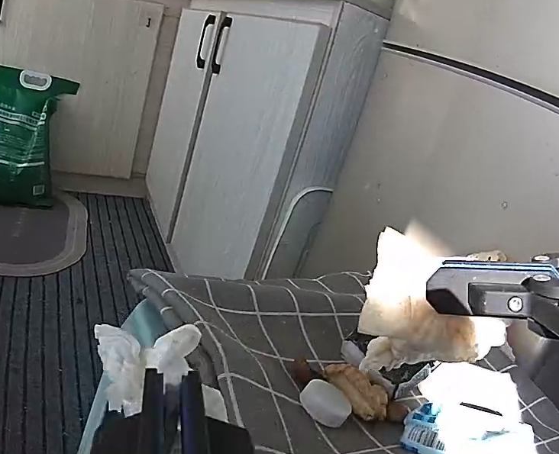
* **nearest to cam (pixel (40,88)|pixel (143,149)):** Pixel (40,88)
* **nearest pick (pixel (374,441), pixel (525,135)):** Pixel (374,441)
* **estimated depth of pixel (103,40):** 126.5 centimeters
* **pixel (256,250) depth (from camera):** 75.5 centimeters
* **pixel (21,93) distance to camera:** 118.6 centimeters
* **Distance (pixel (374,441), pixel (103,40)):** 135.5 centimeters
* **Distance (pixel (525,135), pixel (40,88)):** 128.1 centimeters
